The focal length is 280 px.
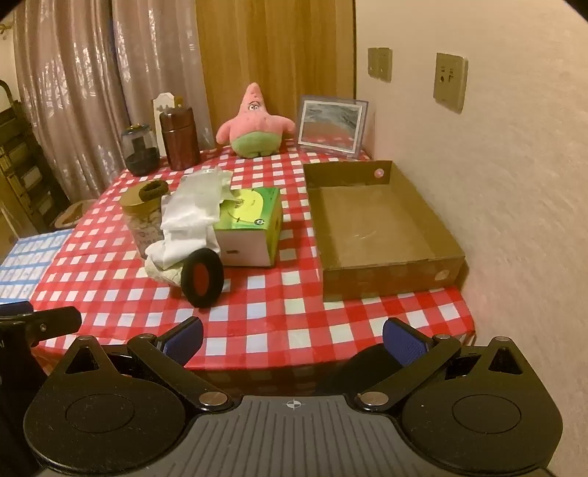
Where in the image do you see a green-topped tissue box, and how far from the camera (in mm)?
[253, 227], 388 mm

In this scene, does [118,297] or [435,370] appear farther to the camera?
[118,297]

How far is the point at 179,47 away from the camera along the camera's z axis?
1.241 m

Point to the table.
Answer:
[257, 322]

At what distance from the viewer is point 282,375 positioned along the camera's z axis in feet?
1.055

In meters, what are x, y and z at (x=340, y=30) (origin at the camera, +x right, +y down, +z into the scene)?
(0.148, -0.719, 0.653)

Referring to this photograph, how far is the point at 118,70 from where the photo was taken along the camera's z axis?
1234 millimetres

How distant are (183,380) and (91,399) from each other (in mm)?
28

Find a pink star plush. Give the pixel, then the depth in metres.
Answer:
(253, 124), 0.726 metres

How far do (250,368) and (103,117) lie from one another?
200.6 centimetres

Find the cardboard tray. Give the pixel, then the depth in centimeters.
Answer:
[371,227], 50.0 centimeters

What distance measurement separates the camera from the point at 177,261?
37.4 centimetres

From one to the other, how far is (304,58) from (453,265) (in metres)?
0.773

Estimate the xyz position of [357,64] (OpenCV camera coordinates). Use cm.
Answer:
(21.0, -62.6, 72.7)

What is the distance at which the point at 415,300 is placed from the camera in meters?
0.367

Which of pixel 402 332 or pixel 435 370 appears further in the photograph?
pixel 402 332

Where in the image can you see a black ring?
[202, 277]

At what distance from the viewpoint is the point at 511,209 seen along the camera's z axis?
24.9 centimetres

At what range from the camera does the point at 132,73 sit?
1.271m

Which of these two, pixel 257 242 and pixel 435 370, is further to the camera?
pixel 257 242

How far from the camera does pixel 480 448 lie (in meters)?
0.035

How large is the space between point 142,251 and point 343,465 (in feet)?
1.599
